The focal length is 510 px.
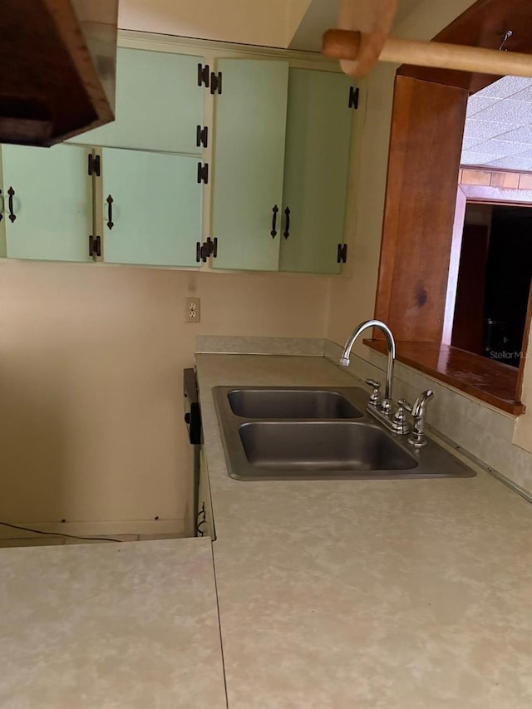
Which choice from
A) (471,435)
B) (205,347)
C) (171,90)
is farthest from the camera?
(205,347)

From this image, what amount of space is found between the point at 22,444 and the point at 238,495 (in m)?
1.74

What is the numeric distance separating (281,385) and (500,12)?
128 centimetres

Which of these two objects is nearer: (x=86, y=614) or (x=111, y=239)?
(x=86, y=614)

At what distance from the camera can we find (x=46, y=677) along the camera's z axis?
56 centimetres

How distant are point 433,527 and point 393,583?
0.20 metres

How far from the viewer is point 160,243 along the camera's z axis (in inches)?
81.1

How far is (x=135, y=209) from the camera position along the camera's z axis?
202 centimetres

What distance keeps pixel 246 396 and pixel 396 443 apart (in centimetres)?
66

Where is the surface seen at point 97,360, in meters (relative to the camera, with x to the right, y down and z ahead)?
(-0.78, 0.03, 2.37)

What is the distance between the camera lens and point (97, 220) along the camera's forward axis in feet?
6.64

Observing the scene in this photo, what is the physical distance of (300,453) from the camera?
5.10ft

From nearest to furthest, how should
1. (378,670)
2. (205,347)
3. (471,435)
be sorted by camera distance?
(378,670), (471,435), (205,347)

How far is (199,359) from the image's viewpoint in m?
2.32

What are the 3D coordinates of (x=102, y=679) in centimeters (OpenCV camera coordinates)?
(-18, 35, 56)

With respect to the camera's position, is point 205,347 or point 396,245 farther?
point 205,347

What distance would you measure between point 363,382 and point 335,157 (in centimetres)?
94

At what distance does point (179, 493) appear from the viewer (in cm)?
254

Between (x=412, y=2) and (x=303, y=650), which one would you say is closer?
(x=303, y=650)

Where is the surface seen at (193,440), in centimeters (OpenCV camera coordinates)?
(-25, 30, 176)

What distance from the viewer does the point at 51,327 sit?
2309mm

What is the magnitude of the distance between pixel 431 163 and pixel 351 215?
1.49ft

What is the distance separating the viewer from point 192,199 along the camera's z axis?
206 centimetres
